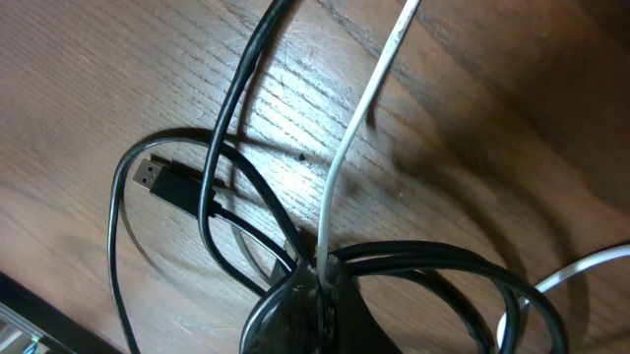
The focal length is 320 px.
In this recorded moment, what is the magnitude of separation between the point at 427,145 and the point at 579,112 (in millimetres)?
39

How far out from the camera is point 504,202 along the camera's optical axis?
0.339 ft

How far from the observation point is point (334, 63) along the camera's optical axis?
3.90 inches

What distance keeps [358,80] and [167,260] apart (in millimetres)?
165

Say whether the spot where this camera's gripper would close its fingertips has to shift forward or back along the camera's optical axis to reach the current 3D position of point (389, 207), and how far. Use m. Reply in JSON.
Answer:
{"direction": "forward", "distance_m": 0.025}

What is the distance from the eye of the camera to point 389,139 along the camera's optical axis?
106 millimetres

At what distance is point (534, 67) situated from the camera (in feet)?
0.268

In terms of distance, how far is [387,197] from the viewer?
0.387ft

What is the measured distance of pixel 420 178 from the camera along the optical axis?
4.30 inches

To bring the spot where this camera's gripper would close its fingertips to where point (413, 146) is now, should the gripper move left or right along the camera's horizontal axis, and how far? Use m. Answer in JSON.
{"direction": "right", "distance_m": 0.033}

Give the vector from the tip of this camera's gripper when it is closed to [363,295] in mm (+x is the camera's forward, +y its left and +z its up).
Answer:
(56, -25, -22)

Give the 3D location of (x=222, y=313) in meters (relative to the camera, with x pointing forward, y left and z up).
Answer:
(0.210, 0.059, -0.091)

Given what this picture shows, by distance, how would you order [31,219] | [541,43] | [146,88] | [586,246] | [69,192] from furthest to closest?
[31,219] → [69,192] → [146,88] → [586,246] → [541,43]

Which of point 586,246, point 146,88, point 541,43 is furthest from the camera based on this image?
point 146,88

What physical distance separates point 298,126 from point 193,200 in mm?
64

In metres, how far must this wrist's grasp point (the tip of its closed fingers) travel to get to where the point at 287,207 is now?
0.049

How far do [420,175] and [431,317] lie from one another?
7.4 centimetres

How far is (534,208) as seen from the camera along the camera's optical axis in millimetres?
101

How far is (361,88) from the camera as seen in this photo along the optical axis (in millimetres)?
100

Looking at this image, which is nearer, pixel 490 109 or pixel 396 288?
pixel 490 109

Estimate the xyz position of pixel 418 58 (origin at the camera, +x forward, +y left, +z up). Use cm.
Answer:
(9.0, -3.0, 3.3)

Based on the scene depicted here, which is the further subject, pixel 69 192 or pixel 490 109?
pixel 69 192

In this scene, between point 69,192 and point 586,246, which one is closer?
point 586,246

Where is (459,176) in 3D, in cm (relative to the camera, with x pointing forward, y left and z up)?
(10.4, -4.8, 0.0)

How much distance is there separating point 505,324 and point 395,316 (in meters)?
0.046

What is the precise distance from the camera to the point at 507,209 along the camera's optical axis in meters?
0.104

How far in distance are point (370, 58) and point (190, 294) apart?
190mm
